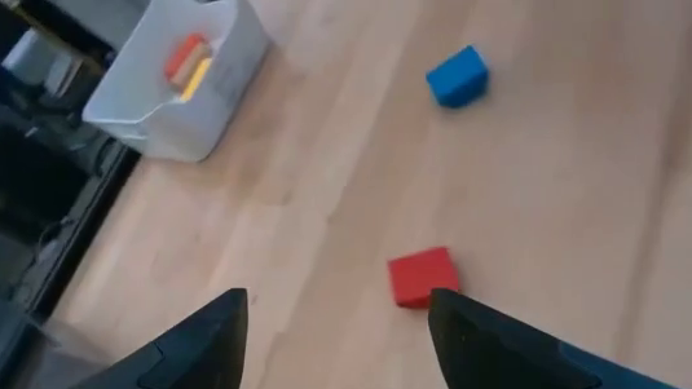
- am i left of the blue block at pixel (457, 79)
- yes
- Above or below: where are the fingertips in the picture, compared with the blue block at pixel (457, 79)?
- below
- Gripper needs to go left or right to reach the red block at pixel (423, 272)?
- right
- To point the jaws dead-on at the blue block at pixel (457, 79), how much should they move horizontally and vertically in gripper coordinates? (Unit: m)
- right: 0.105 m / up: 0.059 m
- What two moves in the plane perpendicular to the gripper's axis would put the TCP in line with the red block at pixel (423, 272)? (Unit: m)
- right: 0.066 m / down: 0.050 m
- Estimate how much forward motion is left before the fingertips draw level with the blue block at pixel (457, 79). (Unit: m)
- 0.224 m
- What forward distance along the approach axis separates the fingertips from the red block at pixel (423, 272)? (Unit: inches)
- 5.2 in
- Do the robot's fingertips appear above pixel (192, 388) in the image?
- yes
